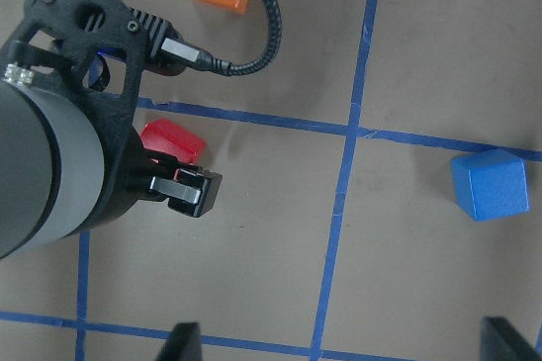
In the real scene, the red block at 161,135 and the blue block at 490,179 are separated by 0.284 metres, point to point.
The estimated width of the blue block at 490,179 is 0.065 metres.
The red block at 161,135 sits 0.390 metres from the camera.
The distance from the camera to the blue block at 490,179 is 0.399 metres.
